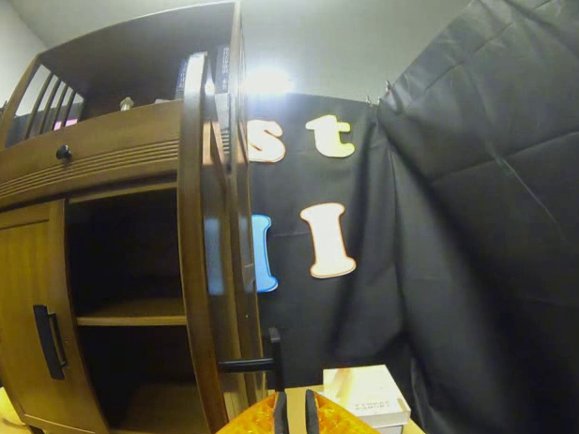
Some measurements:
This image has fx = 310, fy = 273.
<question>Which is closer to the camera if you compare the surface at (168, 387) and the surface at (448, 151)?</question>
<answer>the surface at (168, 387)</answer>
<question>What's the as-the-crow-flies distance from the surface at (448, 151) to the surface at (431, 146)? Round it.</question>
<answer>roughly 0.11 m</answer>
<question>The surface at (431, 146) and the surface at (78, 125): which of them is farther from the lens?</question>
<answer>the surface at (431, 146)</answer>
